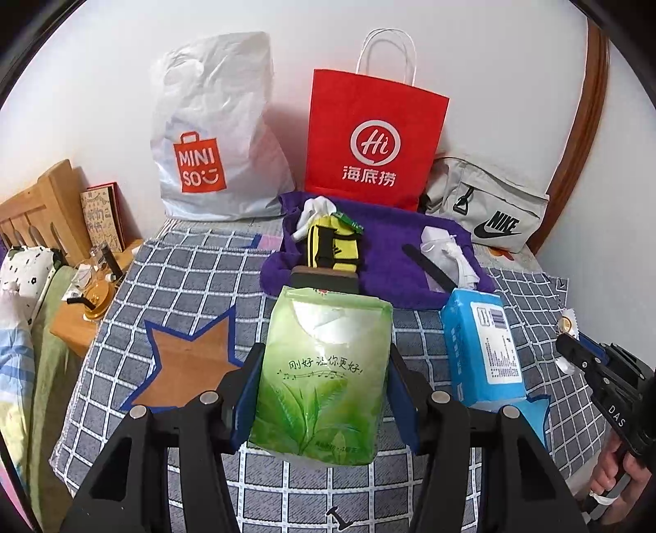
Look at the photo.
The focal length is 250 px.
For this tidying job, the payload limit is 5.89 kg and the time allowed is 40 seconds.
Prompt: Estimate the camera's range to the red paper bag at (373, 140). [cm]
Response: approximately 36.7 centimetres

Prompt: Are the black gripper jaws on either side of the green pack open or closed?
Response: They are open.

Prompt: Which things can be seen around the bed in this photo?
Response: There are shopping bags, a Nike bag, a purple cloth, a green pack, a blue and white pack, a brown star-shaped piece with a blue edge, a wooden side table and black gripper arms.

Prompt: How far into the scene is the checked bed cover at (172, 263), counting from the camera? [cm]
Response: approximately 34.2 centimetres

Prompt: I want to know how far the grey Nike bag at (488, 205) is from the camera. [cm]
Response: approximately 42.3 centimetres

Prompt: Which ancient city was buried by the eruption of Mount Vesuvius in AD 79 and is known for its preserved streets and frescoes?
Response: The city was Pompeii.

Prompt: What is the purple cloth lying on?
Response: The purple cloth is lying on the grey and white checked bedspread.

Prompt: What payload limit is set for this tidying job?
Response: The payload limit is 5.89 kg.

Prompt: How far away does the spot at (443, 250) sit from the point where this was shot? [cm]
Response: approximately 38.6 centimetres

